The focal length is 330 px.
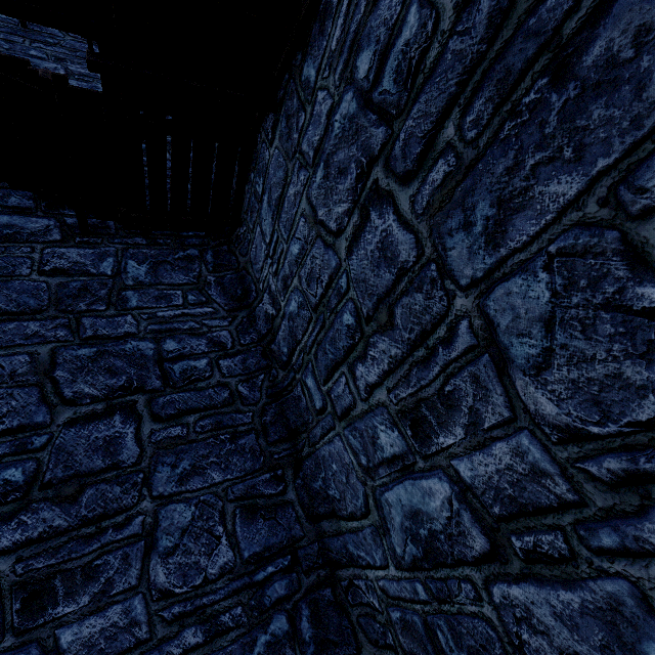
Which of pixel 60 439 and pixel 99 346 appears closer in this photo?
pixel 60 439

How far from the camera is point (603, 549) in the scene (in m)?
1.39

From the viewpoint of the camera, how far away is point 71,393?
3.69 meters

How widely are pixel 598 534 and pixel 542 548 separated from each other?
1.01 feet

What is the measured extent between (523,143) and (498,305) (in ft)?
2.46

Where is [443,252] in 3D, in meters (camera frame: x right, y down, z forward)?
(0.69, -0.45, 1.95)

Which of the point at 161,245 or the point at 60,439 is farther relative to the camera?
the point at 161,245

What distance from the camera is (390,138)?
2.23 meters

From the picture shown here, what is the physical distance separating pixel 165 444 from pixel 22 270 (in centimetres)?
305

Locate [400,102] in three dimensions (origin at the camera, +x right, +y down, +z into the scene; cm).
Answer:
(47, -145, 212)

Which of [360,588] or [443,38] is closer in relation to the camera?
[443,38]

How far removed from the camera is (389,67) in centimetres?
217

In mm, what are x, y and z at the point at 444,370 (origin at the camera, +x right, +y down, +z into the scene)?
(728, 270, 2033)

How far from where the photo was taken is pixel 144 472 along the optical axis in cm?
351

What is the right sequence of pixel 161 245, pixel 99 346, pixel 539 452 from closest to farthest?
1. pixel 539 452
2. pixel 99 346
3. pixel 161 245

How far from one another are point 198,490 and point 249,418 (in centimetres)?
98

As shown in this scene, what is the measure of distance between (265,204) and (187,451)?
325cm

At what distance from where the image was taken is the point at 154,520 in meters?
3.31

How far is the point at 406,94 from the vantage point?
2.07 metres

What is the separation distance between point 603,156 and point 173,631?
4.47 metres

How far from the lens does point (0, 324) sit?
12.6ft

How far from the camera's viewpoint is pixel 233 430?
4.09m

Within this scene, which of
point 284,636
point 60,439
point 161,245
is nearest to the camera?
point 284,636
